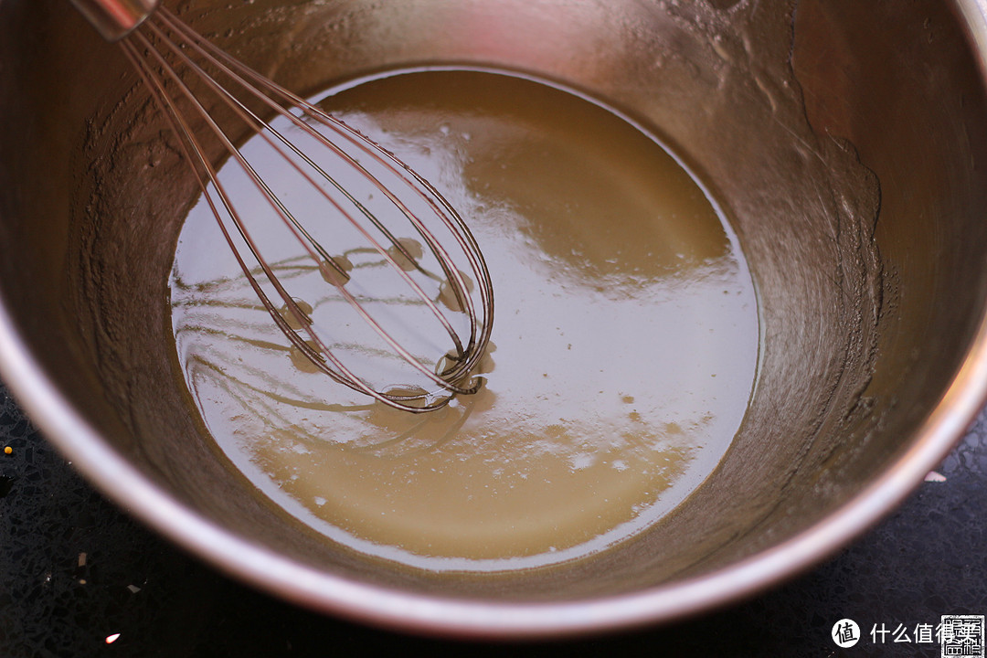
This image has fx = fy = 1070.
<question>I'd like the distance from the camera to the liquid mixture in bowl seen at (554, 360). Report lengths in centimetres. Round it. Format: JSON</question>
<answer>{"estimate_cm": 26}</answer>
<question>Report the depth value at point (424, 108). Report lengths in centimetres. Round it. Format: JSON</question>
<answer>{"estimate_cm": 30}</answer>
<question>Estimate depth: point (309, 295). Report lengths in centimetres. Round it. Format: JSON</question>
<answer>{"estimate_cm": 27}</answer>
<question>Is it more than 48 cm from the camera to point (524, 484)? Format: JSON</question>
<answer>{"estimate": false}</answer>
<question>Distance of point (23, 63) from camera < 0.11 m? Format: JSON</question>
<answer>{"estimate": false}</answer>
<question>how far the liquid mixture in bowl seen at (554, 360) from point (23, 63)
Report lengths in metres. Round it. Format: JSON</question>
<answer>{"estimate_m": 0.14}</answer>
